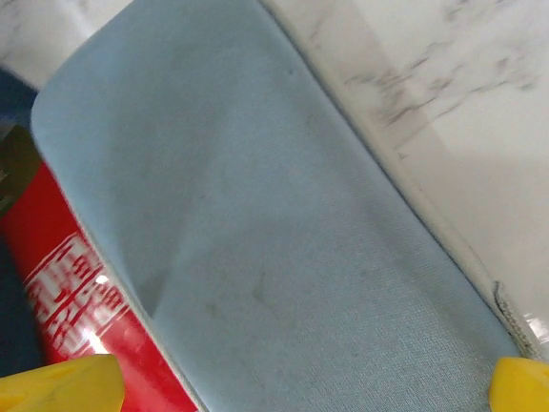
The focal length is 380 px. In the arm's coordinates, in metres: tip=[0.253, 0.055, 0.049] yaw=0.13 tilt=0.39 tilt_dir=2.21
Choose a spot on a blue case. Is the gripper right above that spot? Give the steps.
Blue case: pixel (286, 238)
Where the gripper would land: (310, 370)
Gap right in the picture ≈ -0.007 m
Gap up in the picture ≈ 0.034 m
Picture right, in the arm's axes = (cos(yaw), sin(yaw)) = (cos(0.13), sin(0.13)) = (0.992, 0.130)
Picture up, in the arm's axes = (-sin(yaw), cos(yaw)) = (-0.130, 0.992)
Move = gap right × picture right + gap up × picture up = -0.007 × (0.992, 0.130) + 0.034 × (-0.130, 0.992) = (-0.011, 0.033) m
Target = tip + move = (0.253, 0.055) + (-0.011, 0.033) = (0.242, 0.088) m
Length of the move = √((-0.011)² + 0.033²) = 0.035 m
Lined up (within 0.02 m)? 0.035 ≥ 0.02, so no
